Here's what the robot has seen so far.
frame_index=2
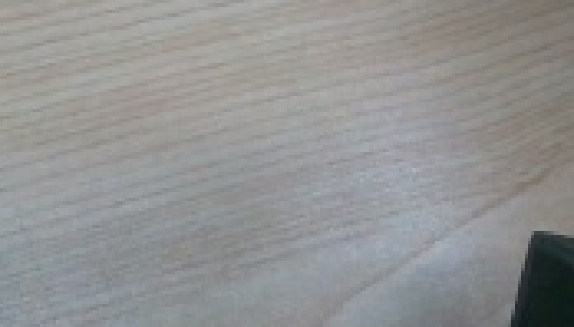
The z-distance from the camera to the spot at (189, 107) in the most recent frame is 12 cm.
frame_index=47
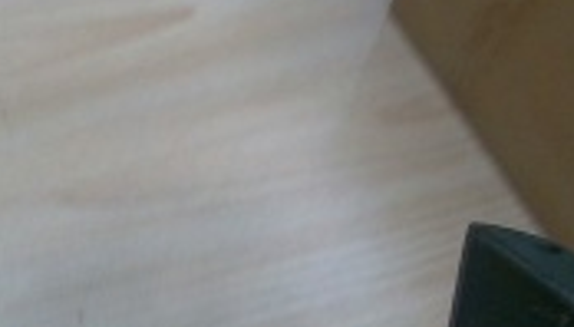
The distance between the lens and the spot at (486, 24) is 20 cm.
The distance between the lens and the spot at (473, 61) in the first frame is 14 cm.
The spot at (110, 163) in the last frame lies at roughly 18 cm from the camera.
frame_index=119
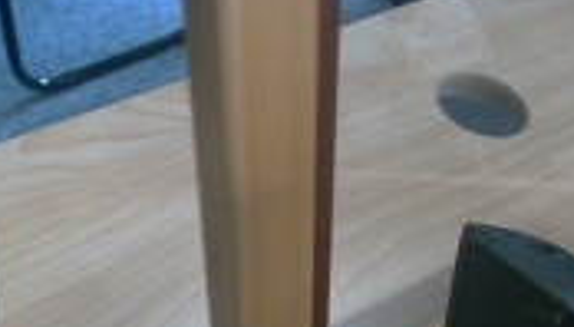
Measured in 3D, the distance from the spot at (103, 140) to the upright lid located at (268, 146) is 23 cm.
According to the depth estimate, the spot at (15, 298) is 27 cm from the camera.
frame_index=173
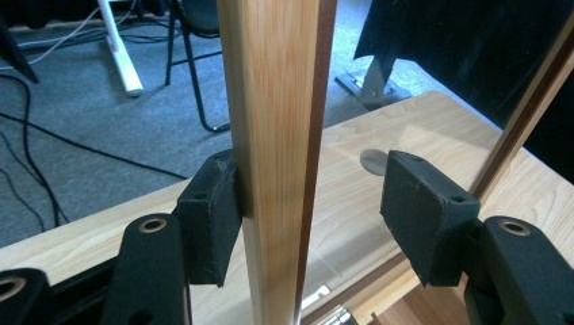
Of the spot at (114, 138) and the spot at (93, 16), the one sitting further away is the spot at (93, 16).
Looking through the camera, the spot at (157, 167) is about 106 cm away.
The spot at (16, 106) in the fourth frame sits 116 cm from the camera.
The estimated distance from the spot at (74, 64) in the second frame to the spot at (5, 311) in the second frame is 8 cm.
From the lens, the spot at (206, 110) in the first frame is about 12 cm away.
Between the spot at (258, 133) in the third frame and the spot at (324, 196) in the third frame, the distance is 2 cm.
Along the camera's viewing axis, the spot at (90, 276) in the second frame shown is 16 cm out.
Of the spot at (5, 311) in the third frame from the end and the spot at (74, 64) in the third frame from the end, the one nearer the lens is the spot at (5, 311) in the third frame from the end.
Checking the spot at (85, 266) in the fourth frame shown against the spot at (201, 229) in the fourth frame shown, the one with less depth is the spot at (201, 229) in the fourth frame shown.
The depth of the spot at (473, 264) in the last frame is 7 cm.
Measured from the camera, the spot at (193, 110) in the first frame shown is 12 cm away.
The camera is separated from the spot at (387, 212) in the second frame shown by 19 cm.
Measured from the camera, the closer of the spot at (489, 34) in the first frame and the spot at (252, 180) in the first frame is the spot at (252, 180) in the first frame.
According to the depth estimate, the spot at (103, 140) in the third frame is 34 cm from the camera.
